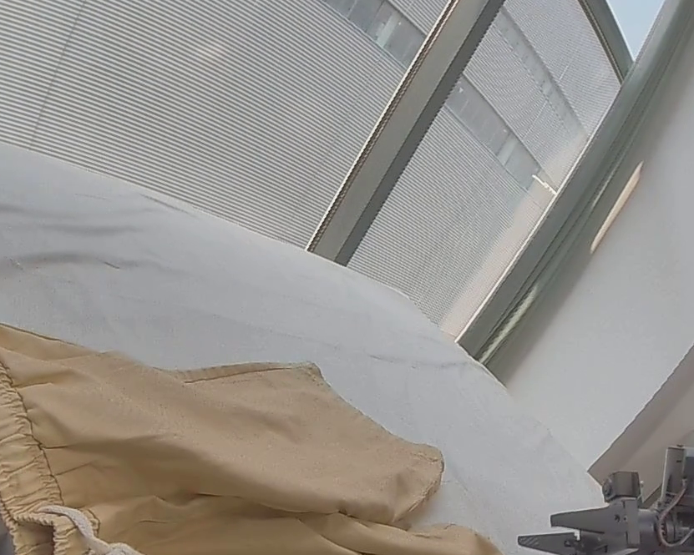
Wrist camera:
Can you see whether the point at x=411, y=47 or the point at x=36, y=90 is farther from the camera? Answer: the point at x=411, y=47
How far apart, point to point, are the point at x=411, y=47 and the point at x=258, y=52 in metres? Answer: roughly 0.58 metres
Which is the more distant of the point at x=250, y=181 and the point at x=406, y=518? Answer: the point at x=250, y=181
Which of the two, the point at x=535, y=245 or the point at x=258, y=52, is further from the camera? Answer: the point at x=535, y=245
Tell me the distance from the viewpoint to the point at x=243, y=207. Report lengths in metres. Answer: roughly 1.43 metres
